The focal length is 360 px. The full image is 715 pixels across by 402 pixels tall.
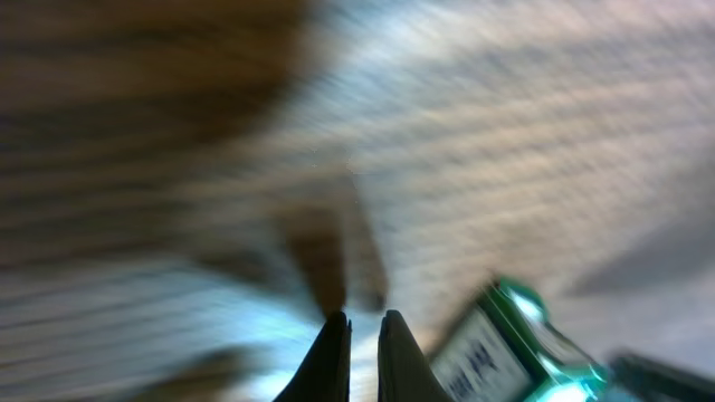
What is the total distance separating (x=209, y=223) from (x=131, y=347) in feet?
0.130

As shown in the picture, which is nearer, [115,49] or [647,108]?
[115,49]

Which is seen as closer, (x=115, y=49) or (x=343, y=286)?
(x=115, y=49)

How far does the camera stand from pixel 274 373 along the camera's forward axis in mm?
106

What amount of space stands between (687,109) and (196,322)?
0.448ft

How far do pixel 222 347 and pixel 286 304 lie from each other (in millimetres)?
21

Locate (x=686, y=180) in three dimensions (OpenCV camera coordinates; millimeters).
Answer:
(104, -7, 114)

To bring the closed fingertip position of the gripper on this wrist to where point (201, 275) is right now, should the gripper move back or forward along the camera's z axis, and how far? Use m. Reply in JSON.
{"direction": "back", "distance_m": 0.017}

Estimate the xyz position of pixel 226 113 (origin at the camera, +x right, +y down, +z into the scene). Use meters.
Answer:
(-0.022, -0.015, 0.061)

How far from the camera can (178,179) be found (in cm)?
6.5

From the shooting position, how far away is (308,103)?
0.211 feet

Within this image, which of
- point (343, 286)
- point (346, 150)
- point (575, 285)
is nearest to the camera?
point (346, 150)

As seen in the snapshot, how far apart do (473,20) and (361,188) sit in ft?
0.125

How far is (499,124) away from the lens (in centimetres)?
7.9

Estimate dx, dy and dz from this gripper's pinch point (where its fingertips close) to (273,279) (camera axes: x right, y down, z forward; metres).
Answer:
(-0.019, -0.015, -0.010)

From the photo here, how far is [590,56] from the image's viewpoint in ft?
0.250

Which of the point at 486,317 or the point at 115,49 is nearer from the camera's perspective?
the point at 115,49

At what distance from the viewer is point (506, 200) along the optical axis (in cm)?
9.4

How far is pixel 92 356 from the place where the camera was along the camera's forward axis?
82 millimetres

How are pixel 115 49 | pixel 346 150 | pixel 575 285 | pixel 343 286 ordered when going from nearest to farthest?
pixel 115 49 → pixel 346 150 → pixel 343 286 → pixel 575 285

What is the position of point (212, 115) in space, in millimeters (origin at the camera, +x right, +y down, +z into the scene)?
(-24, -14, 61)

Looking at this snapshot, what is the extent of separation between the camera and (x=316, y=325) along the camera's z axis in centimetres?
9.9

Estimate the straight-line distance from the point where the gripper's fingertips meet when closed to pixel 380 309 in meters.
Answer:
0.011

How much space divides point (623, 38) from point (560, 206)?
4.4cm

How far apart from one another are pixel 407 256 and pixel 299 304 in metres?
0.030

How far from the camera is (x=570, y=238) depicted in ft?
0.368

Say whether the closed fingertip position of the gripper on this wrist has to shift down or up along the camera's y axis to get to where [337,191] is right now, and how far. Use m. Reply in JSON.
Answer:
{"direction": "up", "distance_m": 0.036}
